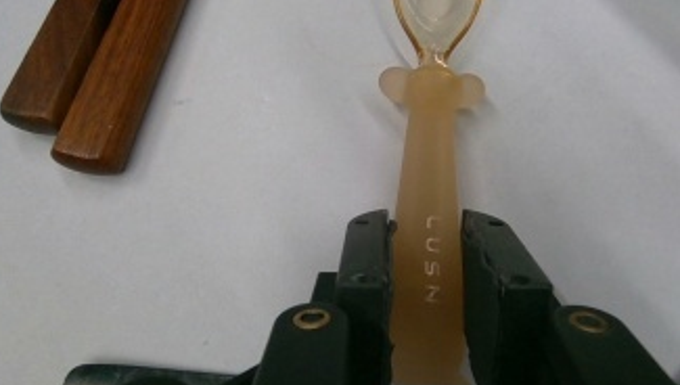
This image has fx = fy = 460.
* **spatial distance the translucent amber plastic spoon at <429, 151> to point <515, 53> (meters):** 0.059
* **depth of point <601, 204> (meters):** 0.112
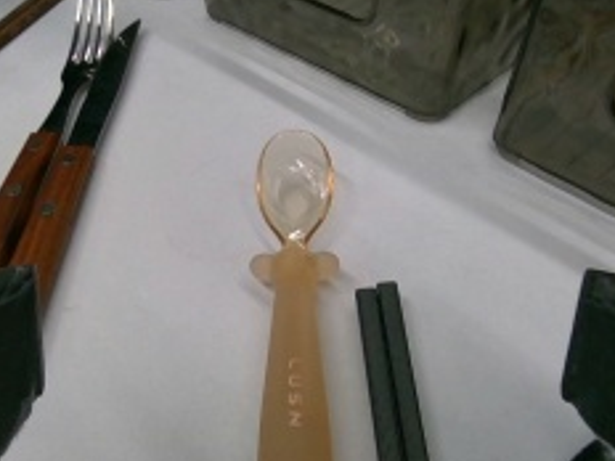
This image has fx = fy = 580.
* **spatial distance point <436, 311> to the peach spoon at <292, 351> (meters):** 0.050
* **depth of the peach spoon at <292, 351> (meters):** 0.152
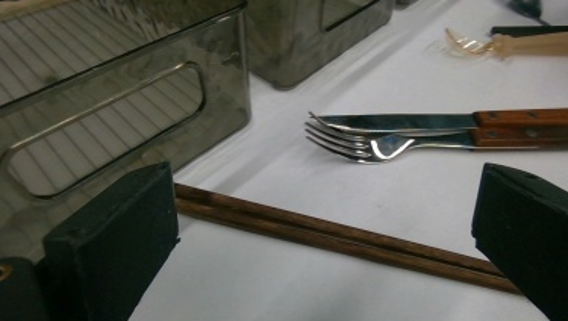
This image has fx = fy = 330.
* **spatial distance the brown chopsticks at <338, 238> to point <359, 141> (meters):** 0.065
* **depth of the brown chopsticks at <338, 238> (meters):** 0.162
